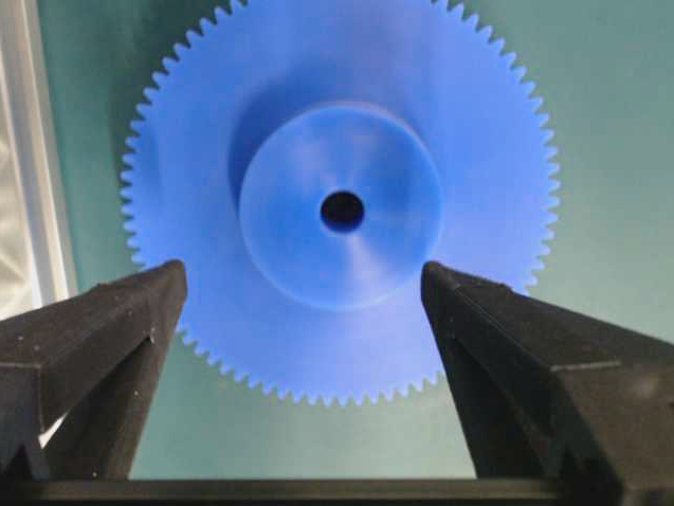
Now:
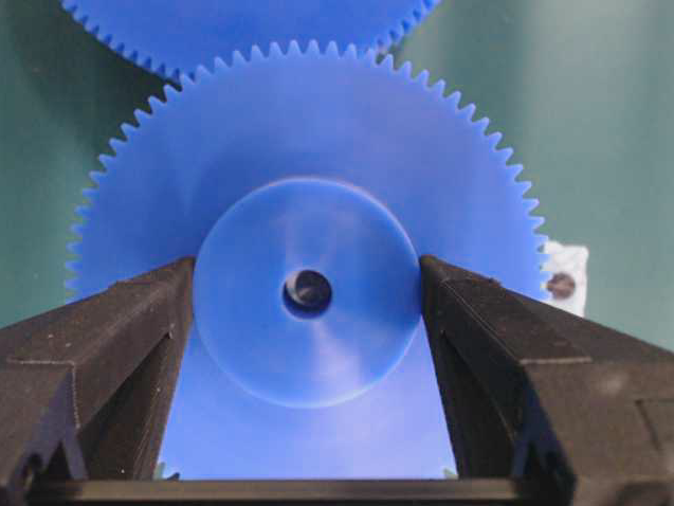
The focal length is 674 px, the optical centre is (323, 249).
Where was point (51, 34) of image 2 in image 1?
out of view
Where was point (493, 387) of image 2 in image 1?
on the gripper
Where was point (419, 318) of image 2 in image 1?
moved
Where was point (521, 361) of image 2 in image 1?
on the gripper
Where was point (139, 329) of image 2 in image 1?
on the gripper
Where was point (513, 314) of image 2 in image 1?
on the gripper
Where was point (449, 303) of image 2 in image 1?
on the gripper
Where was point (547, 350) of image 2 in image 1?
on the gripper
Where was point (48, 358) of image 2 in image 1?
on the gripper
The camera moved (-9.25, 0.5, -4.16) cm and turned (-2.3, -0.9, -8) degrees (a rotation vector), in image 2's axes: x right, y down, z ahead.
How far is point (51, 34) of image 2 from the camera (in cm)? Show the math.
Match in image 1: out of view, so can't triangulate
Estimated depth: about 23.3 cm
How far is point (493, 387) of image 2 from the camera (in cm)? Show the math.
Match in image 1: it moves with the camera, so can't triangulate
Estimated depth: about 10.9 cm
